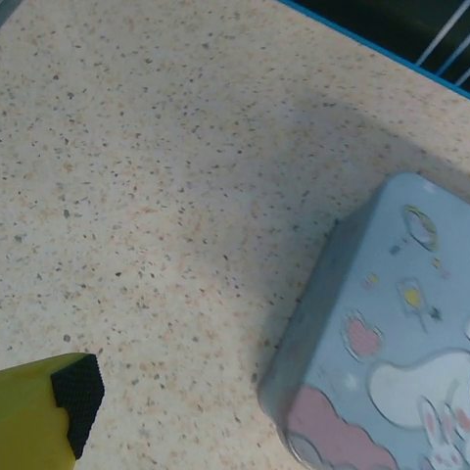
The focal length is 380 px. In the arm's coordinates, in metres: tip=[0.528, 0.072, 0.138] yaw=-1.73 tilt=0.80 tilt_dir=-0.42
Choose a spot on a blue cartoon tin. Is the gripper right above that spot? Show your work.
Blue cartoon tin: at (423, 286)
Going straight down, the gripper lands at: (229, 360)
Error right in the image ≈ 0.071 m
Error up in the image ≈ 0.031 m
Image right, in the arm's axes = (cos(yaw), sin(yaw)) = (cos(-1.73), sin(-1.73)) = (-0.159, -0.987)
Image up, in the arm's axes = (-sin(yaw), cos(yaw)) = (0.987, -0.159)
Move = error right × image right + error up × image up = 0.071 × (-0.159, -0.987) + 0.031 × (0.987, -0.159) = (0.019, -0.075) m
New position = tip + move = (0.528, 0.072) + (0.019, -0.075) = (0.547, -0.003) m
Length of the move = √(0.019² + (-0.075)²) = 0.077 m
Lined up (within 0.02 m)? 0.077 ≥ 0.02, so no
